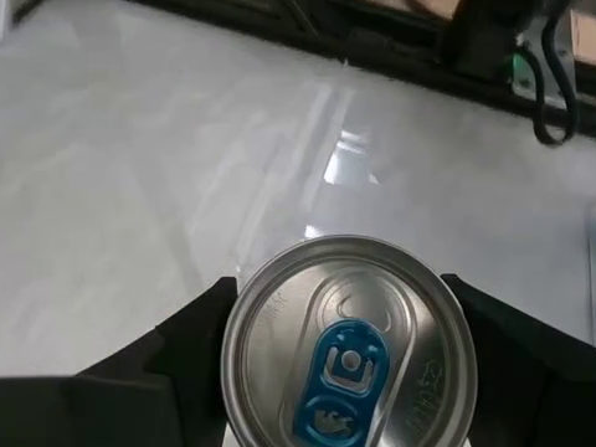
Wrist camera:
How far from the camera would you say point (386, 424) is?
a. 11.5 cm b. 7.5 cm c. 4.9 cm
b
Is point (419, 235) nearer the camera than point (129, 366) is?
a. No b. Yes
a
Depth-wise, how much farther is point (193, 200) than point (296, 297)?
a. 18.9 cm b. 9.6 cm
a
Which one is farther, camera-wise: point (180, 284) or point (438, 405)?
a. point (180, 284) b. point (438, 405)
a
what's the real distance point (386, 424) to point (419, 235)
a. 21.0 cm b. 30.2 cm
a
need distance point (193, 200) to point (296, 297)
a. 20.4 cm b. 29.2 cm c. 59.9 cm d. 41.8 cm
a
